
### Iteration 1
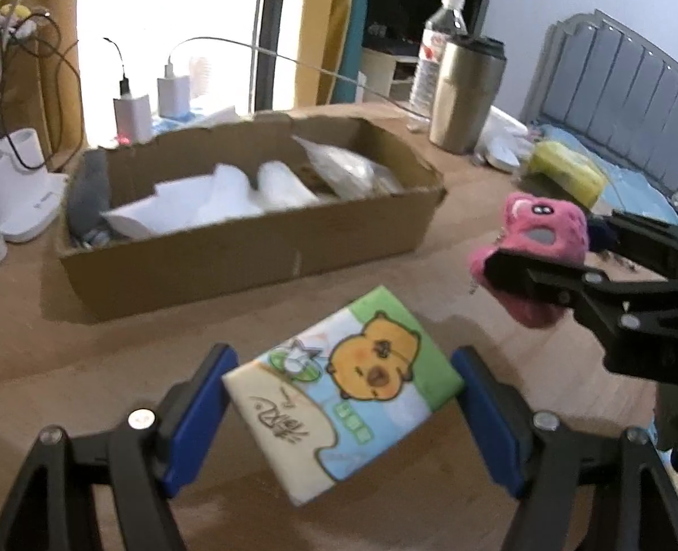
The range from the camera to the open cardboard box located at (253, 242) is 193 mm.
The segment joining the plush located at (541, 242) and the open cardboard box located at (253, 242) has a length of 152 mm.
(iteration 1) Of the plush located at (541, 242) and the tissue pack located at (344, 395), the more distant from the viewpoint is the plush.
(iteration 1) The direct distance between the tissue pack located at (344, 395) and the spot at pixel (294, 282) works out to 152 mm.

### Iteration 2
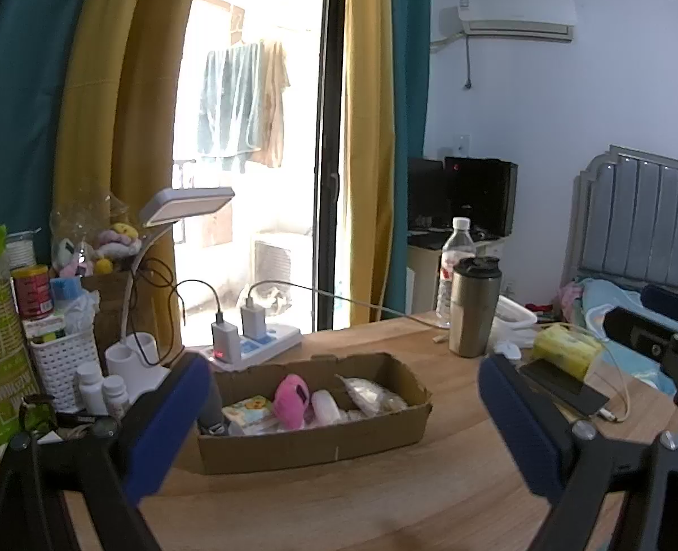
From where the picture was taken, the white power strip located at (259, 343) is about 571 mm away.
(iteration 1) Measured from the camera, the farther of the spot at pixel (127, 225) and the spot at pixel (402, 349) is the spot at pixel (127, 225).
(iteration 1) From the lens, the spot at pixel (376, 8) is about 1309 mm away.
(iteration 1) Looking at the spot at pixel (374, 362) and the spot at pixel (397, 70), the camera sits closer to the spot at pixel (374, 362).
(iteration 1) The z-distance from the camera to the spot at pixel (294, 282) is 242 mm.
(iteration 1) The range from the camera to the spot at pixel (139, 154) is 230 mm.
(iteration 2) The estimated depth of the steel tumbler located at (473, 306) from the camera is 544 mm.
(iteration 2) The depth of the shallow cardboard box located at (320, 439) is 326 mm.
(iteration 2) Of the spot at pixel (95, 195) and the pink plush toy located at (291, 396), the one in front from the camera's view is the pink plush toy located at (291, 396).
